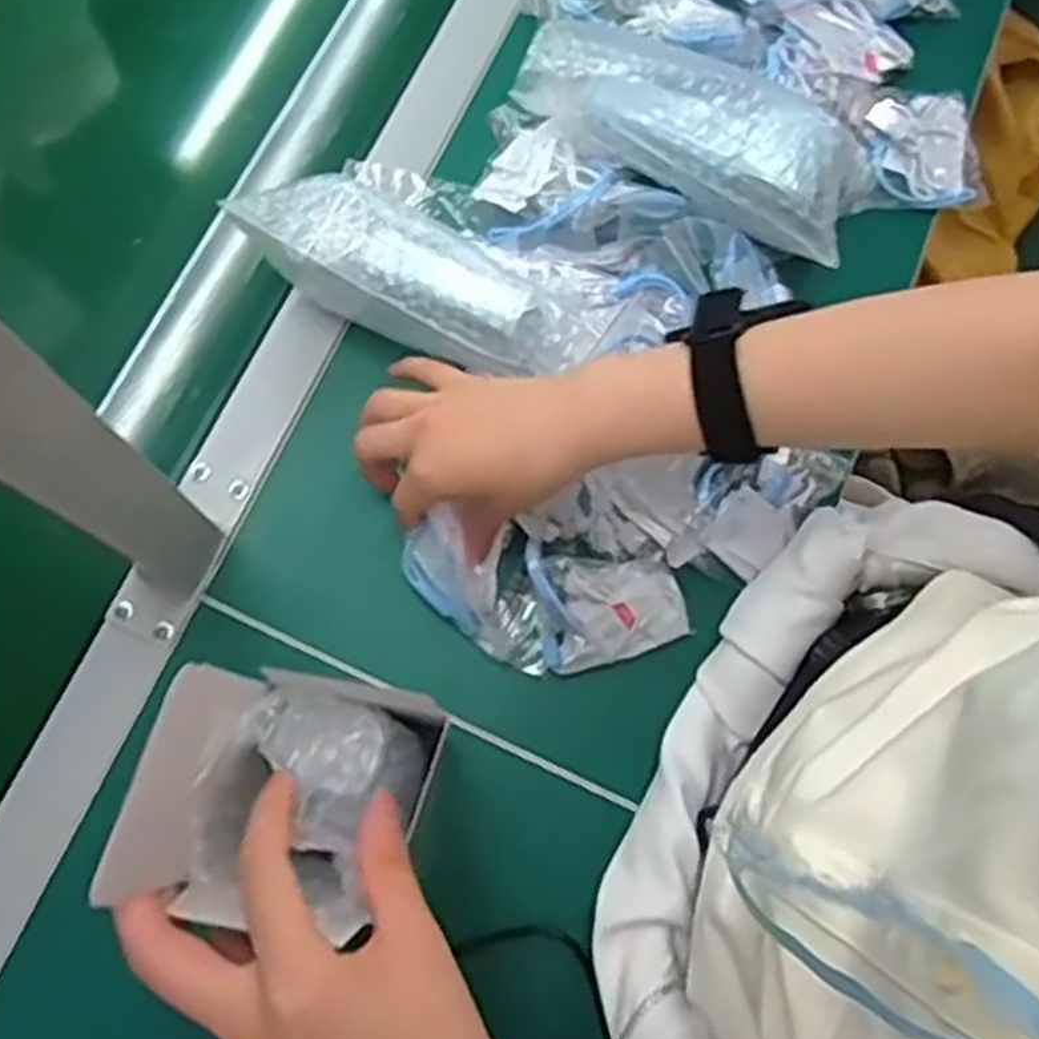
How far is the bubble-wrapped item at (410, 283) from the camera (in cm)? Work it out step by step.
Endpoints: (282, 185), (559, 370)
True size ~ 18.2 cm
Size in pixels = sqrt((559 - 282)**2 + (370 - 185)**2) = 333 px
Focal length ~ 1000 px
Distance = focal length * true size / size in pixels = 1000 * 18.2 / 333 = 54.7 cm
